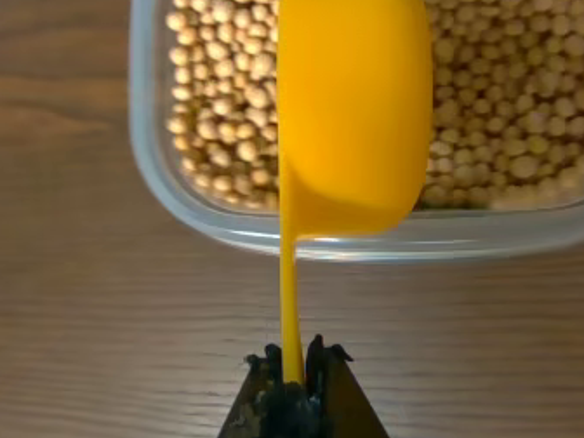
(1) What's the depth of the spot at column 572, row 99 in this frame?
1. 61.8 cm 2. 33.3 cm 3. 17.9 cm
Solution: 3
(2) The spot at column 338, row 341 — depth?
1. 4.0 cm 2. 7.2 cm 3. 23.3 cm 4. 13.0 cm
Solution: 3
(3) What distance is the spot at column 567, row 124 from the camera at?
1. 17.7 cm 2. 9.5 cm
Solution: 1
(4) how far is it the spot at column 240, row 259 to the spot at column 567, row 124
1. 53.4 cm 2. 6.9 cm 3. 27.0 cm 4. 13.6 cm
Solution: 4
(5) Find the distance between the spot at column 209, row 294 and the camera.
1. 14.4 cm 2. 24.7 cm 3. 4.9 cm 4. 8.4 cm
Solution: 2
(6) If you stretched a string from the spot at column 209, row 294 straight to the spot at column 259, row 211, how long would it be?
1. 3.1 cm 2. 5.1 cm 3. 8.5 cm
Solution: 3
